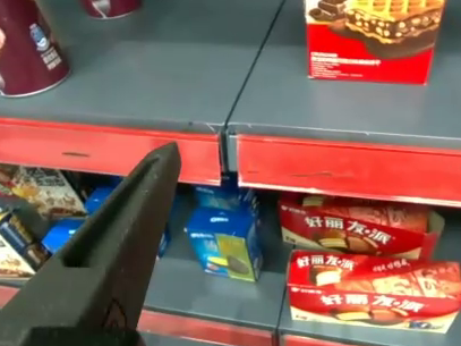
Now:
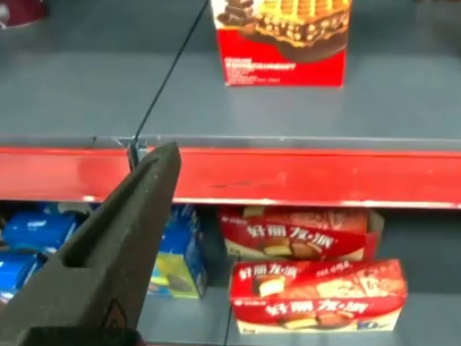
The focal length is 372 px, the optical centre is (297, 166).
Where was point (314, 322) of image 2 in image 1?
[367, 316]
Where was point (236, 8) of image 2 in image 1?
[328, 4]
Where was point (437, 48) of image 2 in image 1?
out of view
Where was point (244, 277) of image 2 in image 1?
[301, 265]
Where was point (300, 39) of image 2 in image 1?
[389, 35]
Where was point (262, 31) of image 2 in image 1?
[351, 26]
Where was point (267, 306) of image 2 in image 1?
[323, 296]
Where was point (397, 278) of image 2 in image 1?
[456, 281]
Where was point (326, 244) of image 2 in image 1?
[383, 240]
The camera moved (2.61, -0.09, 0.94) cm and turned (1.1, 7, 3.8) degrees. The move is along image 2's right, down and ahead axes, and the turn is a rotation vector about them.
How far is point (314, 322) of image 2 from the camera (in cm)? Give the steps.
Match in image 1: (367, 316)
Lens distortion: small
Without the rotation = (367, 316) rotated by (-1.1, -7, -3.8) degrees = (331, 318)
Disparity in x = 331 − 314 = 17 px
Pixels from centre = 331 − 297 = 34 px
Depth = (focal length × move right − pixels from centre × move ahead) / disparity = (372 × 2.61 − 34 × 0.94) / 17 = (970.92 − 31.96) / 17 = 938.96 / 17 = 55.2 cm
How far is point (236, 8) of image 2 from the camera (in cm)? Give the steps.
Match in image 1: (328, 4)
Lens distortion: small
Without the rotation = (328, 4) rotated by (-1.1, -7, -3.8) degrees = (272, 12)
Disparity in x = 272 − 236 = 36 px
Pixels from centre = 272 − 297 = -25 px
Depth = (focal length × move right − pixels from centre × move ahead) / disparity = (372 × 2.61 − (-25) × 0.94) / 36 = (970.92 − (-23.5)) / 36 = 994.42 / 36 = 27.6 cm
